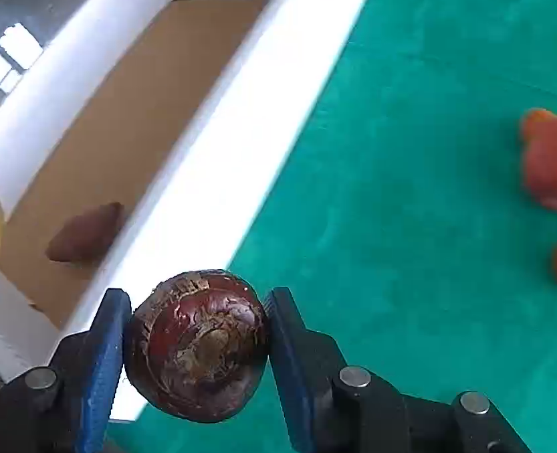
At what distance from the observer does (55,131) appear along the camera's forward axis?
0.44 m

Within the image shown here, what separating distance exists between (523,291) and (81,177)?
41.0 centimetres

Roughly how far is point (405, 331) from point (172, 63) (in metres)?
0.37

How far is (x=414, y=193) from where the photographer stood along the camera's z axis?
281 mm

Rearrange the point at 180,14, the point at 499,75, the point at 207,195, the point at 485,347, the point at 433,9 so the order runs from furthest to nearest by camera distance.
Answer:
the point at 180,14 > the point at 433,9 > the point at 499,75 > the point at 207,195 > the point at 485,347

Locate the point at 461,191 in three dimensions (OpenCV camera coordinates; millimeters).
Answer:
(130, -22, 270)

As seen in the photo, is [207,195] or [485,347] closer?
[485,347]

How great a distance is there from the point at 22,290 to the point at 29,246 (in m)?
0.05

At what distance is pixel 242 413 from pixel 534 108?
1.014ft

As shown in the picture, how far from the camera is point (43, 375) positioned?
0.07 meters

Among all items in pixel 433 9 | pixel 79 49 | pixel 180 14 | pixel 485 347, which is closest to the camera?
pixel 485 347

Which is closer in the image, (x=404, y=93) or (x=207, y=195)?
(x=207, y=195)

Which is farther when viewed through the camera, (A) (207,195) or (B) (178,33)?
(B) (178,33)

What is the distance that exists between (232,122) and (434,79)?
0.18 m

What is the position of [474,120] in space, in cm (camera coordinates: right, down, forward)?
(15.6, -7.7, 28.8)

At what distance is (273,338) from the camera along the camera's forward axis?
110 millimetres

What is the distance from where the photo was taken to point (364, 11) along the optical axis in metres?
0.38

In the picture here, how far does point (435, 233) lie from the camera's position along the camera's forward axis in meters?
0.26

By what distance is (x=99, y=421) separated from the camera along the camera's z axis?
7.6 cm

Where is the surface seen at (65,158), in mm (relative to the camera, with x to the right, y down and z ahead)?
(-241, -76, 421)

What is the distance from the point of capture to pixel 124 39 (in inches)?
18.74

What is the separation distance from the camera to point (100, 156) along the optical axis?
1.308 ft

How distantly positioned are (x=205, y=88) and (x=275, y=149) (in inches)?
4.74
